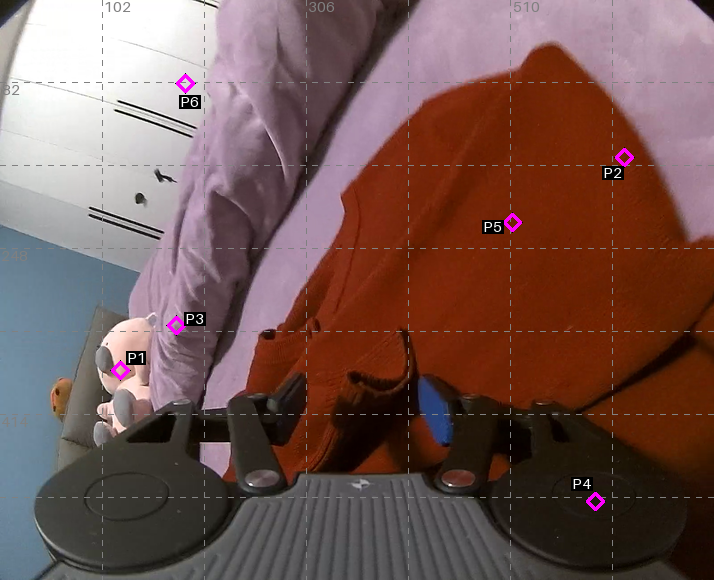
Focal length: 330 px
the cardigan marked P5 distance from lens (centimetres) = 13.8
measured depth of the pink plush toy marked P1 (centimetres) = 84.2
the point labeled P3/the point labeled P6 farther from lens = point labeled P6
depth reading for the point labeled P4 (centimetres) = 4.2
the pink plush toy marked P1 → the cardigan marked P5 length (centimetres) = 112.1
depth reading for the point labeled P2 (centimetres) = 9.1
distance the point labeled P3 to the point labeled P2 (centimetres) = 63.2
